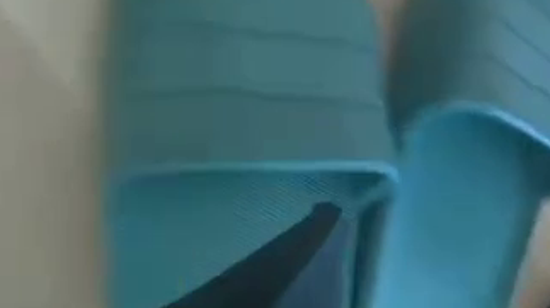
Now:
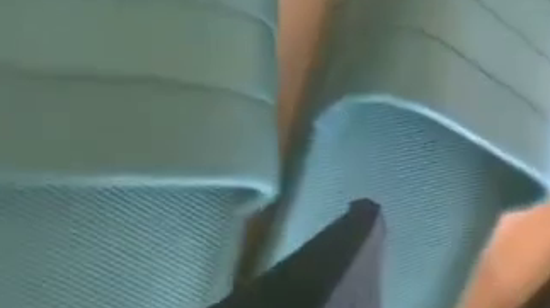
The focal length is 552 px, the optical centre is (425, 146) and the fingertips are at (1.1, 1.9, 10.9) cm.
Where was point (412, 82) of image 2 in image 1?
[481, 89]
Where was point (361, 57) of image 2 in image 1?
[439, 73]
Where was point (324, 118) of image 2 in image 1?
[412, 122]
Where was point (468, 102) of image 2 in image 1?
[521, 104]
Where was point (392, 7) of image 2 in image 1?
[456, 38]
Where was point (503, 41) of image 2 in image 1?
[536, 60]
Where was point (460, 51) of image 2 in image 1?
[508, 67]
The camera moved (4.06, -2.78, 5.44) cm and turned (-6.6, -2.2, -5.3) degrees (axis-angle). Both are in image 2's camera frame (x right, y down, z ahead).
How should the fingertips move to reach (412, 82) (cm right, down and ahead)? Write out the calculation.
Match in image 1: (481, 89)
Lens distortion: small
Without the rotation = (481, 89) rotated by (6.6, 2.2, 5.3) degrees = (512, 30)
Parallax in x = 512 − 412 = 100 px
Pixels from centre = 512 − 425 = 87 px
Depth = (focal length × move right − pixels from centre × move ahead) / parallax = (552 × 4.06 − 87 × 5.44) / 100 = (2241.12 − 473.28) / 100 = 1767.84 / 100 = 17.7 cm
Right of the camera = (x − centre x) × depth / focal length = (412 − 425) × 17.7 / 552 = -0.4 cm
Down from the camera = (y − centre y) × depth / focal length = (82 − 146) × 17.7 / 552 = -2.1 cm
Offset = (right, down, depth) − fingertips = (-0.4, -2.1, 17.7) − (1.1, 1.9, 10.9) = (-1.5, -4.0, 6.8) cm
Is that point where the fingertips would close? no
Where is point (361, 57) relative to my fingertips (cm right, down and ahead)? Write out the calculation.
Match in image 1: (439, 73)
Lens distortion: small
Without the rotation = (439, 73) rotated by (6.6, 2.2, 5.3) degrees = (471, 10)
Parallax in x = 471 − 361 = 110 px
Pixels from centre = 471 − 425 = 46 px
Depth = (focal length × move right − pixels from centre × move ahead) / parallax = (552 × 4.06 − 46 × 5.44) / 110 = (2241.12 − 250.24) / 110 = 1990.88 / 110 = 18.1 cm
Right of the camera = (x − centre x) × depth / focal length = (361 − 425) × 18.1 / 552 = -2.1 cm
Down from the camera = (y − centre y) × depth / focal length = (57 − 146) × 18.1 / 552 = -2.9 cm
Offset = (right, down, depth) − fingertips = (-2.1, -2.9, 18.1) − (1.1, 1.9, 10.9) = (-3.2, -4.8, 7.2) cm
Is that point where the fingertips would close? no
